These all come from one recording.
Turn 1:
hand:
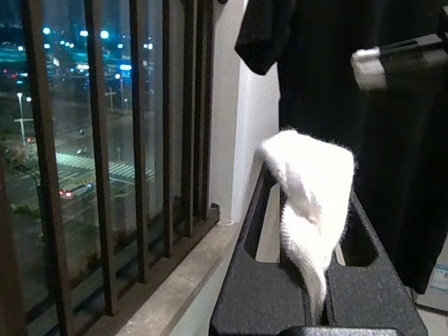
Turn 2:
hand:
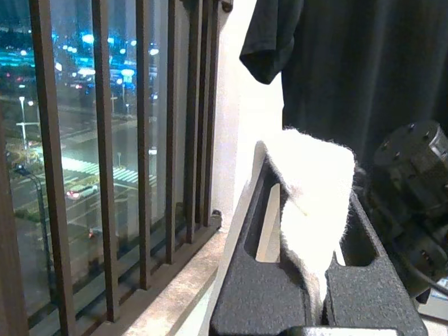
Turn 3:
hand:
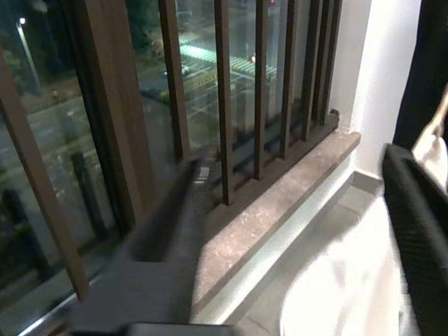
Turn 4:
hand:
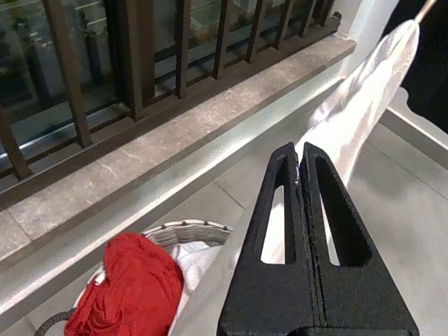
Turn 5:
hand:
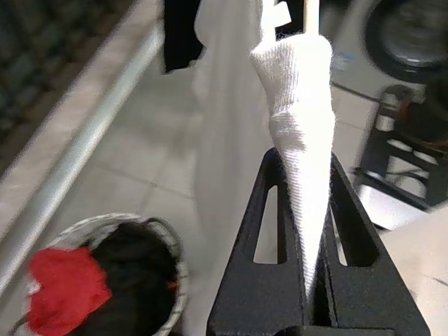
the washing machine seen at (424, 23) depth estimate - 1402 mm.
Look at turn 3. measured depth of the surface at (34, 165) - 537 mm.
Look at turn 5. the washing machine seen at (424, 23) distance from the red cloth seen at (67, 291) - 1542 mm.
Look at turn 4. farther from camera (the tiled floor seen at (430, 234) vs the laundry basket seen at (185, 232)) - The tiled floor.
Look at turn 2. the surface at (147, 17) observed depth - 780 mm.
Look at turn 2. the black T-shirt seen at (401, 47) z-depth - 542 mm.
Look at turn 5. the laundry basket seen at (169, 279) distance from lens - 987 mm.
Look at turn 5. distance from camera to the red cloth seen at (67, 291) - 886 mm.
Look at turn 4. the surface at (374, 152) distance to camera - 1361 mm.
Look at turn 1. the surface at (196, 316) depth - 1063 mm.
